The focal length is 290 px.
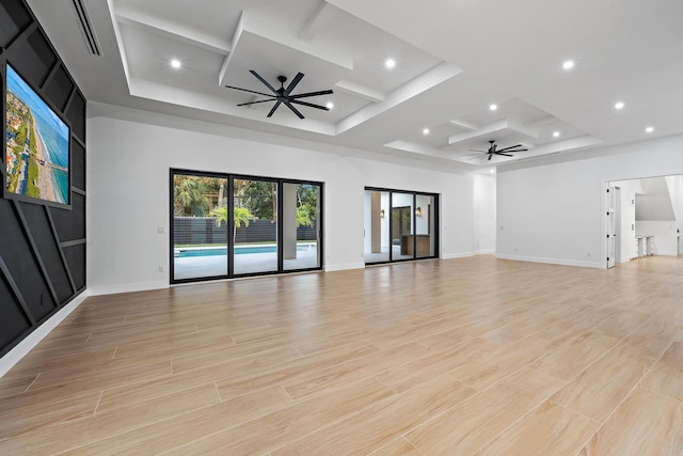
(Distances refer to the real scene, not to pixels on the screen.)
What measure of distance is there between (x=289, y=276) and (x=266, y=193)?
6.28 ft

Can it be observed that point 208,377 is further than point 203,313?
No

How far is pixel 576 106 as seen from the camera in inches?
200

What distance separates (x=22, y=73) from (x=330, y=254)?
5.75 metres

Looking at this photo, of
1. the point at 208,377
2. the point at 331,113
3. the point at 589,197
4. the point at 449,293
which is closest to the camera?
the point at 208,377

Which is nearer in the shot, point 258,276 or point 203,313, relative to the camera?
point 203,313

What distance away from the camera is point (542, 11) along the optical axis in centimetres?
282

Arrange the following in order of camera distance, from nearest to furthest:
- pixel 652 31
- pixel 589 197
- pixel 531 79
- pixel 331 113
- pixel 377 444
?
pixel 377 444 < pixel 652 31 < pixel 531 79 < pixel 331 113 < pixel 589 197

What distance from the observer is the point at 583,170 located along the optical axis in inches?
320

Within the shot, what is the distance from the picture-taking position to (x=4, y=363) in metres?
2.30

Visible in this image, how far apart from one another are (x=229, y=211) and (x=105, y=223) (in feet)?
6.65

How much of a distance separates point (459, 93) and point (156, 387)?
5.11 metres

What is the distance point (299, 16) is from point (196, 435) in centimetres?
393

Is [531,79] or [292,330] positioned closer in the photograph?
[292,330]

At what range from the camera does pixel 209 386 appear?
2113mm

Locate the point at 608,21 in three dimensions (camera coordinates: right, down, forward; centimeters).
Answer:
(270, -208, 297)

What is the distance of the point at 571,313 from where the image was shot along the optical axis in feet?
12.5

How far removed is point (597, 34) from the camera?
3166mm

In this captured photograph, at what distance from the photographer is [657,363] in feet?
8.03

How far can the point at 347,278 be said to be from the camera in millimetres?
6398

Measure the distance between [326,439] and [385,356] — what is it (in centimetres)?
111

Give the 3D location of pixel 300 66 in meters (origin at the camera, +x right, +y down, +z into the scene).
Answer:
(-0.56, -2.20, 4.00)

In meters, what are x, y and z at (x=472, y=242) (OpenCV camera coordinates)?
(4.77, 0.54, 10.71)
